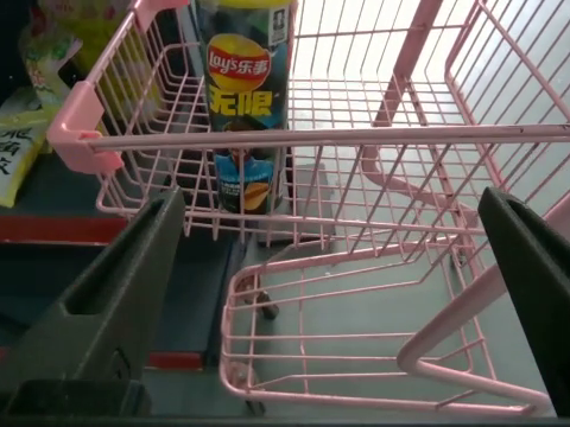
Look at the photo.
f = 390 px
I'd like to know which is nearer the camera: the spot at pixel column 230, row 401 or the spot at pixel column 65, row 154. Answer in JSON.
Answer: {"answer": "spot at pixel column 65, row 154"}
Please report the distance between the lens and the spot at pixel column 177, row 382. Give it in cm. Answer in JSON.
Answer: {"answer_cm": 82.4}
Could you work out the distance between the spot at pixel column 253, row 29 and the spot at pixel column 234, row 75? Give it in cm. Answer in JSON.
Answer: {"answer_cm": 3.3}
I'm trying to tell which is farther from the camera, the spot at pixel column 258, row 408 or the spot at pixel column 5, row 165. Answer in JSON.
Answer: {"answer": "spot at pixel column 258, row 408"}
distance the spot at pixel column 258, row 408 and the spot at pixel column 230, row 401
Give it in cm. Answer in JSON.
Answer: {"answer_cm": 6.0}
